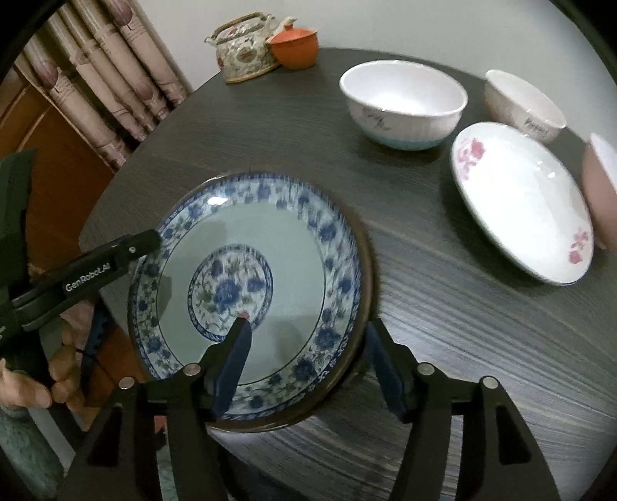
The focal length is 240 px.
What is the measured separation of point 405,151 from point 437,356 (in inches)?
6.89

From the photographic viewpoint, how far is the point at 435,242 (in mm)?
154

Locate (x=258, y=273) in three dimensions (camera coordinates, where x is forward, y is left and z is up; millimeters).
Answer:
(164, 34, -10)

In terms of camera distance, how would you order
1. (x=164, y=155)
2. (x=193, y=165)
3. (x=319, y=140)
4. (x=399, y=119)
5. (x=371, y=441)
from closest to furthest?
(x=371, y=441)
(x=399, y=119)
(x=319, y=140)
(x=193, y=165)
(x=164, y=155)

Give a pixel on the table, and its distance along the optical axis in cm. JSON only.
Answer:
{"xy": [443, 347], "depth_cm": 12.7}

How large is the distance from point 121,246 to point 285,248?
12.1 cm

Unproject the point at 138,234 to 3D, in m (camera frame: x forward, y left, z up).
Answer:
(0.154, 0.133, 0.019)

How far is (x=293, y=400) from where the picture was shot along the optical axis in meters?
0.115

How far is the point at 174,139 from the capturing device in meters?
0.300

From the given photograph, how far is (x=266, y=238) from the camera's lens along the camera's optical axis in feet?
0.560

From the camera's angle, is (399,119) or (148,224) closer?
(399,119)

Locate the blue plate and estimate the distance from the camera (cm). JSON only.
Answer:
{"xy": [246, 301], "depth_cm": 15.8}

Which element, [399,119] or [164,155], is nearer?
[399,119]

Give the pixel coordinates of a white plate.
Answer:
[520,200]

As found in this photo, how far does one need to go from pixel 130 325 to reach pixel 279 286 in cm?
13.3

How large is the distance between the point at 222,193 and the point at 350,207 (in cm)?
10.6

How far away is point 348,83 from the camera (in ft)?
0.552

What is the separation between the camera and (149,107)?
0.573m

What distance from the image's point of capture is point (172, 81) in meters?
0.564

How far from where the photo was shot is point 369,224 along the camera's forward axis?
0.171 metres
